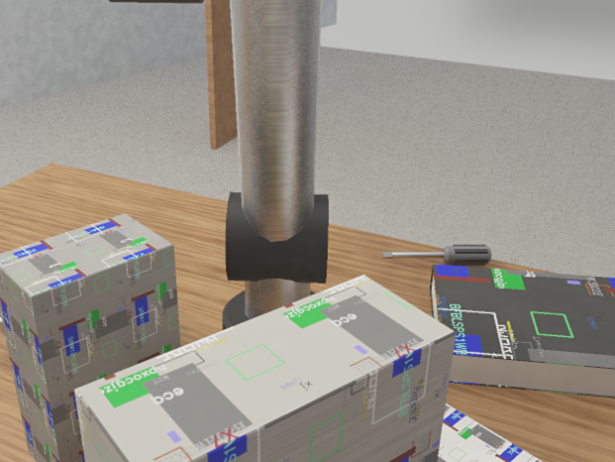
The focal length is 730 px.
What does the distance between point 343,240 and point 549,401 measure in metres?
0.324

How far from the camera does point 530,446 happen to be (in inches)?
22.71

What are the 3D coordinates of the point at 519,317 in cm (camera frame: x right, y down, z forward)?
(19.6, 8.0, 68.1)

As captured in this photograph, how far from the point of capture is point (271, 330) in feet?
1.084

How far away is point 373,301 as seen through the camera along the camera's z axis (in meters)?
0.354

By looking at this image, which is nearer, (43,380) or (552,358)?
(43,380)

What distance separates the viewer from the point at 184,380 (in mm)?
297

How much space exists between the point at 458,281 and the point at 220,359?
466 millimetres

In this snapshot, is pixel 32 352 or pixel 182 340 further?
pixel 182 340

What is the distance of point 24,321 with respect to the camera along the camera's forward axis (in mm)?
456

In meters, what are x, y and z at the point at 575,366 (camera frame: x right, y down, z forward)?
(0.226, 0.114, 0.623)

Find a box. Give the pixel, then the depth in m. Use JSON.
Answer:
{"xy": [81, 323], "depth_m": 0.464}

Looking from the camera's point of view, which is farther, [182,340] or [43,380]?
[182,340]

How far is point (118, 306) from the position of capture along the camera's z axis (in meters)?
0.480

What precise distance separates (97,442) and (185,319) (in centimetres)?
43.5

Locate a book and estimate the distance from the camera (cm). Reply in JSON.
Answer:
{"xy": [570, 335], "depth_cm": 65.8}

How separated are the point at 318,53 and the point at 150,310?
0.699 feet

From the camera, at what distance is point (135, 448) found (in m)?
0.262

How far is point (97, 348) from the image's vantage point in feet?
1.575

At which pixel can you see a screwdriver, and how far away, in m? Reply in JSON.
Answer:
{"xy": [450, 255], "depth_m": 0.814}
